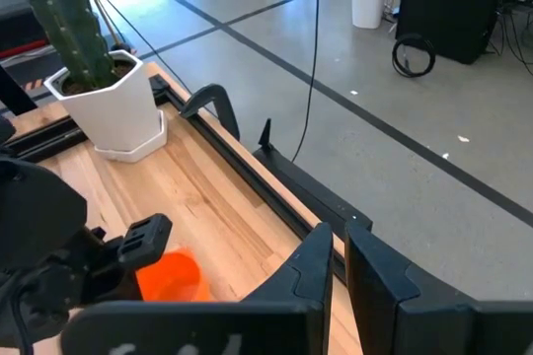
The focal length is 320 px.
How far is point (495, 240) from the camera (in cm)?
136.4
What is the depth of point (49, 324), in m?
0.24
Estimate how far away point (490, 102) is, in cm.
196.7
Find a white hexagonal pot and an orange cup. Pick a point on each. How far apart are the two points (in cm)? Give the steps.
White hexagonal pot: at (116, 114), depth ~ 49.1 cm
Orange cup: at (171, 281), depth ~ 39.2 cm
Difference across the image ~ 26.0 cm
Depth difference = 49.1 - 39.2 = 9.9 cm
Distance = sqrt(difference across the image**2 + depth difference**2) = sqrt(26.0**2 + 9.9**2) = 27.8 cm
